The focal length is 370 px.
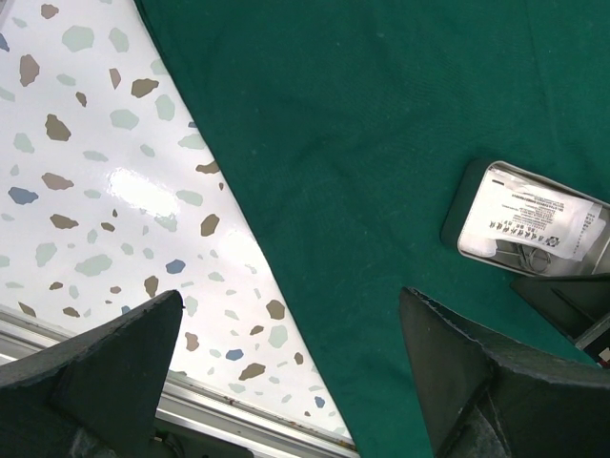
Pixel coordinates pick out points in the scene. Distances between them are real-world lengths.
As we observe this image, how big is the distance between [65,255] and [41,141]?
3.43 inches

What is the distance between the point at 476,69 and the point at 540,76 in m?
0.066

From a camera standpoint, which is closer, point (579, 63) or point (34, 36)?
point (34, 36)

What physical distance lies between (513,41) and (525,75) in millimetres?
32

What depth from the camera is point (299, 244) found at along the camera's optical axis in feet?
1.064

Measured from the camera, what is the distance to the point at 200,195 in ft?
0.979

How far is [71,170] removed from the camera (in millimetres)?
275

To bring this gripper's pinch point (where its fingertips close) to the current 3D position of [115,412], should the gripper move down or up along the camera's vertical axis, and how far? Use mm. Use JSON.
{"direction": "down", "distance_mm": 22}

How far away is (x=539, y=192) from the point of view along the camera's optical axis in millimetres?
335

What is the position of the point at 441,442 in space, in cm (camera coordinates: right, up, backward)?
(3.7, -5.9, -10.4)

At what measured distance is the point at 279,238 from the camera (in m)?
0.319

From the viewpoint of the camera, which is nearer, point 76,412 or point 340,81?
point 76,412

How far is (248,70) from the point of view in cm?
28.0

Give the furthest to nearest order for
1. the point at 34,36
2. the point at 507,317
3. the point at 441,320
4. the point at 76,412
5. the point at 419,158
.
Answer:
the point at 507,317, the point at 419,158, the point at 34,36, the point at 441,320, the point at 76,412

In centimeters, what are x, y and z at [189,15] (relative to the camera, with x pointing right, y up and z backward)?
(-8.7, 15.4, -26.3)

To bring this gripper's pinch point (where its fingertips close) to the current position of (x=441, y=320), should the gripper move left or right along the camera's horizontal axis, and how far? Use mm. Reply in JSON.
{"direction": "right", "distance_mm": 45}

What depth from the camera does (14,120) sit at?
0.852 feet

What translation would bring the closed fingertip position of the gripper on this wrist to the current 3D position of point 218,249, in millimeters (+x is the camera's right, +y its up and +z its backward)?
(-70, 10, -165)

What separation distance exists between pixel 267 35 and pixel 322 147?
9.3 cm

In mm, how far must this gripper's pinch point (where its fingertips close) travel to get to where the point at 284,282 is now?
184

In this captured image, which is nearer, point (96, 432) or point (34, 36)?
point (96, 432)

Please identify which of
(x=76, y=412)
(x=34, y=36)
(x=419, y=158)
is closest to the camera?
(x=76, y=412)

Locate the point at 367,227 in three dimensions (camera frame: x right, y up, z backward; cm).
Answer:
(5.0, 0.4, -33.3)

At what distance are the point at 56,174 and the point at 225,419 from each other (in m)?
0.265

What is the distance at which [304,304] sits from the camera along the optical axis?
13.41 inches

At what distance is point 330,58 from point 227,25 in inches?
3.16

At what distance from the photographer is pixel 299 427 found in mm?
380
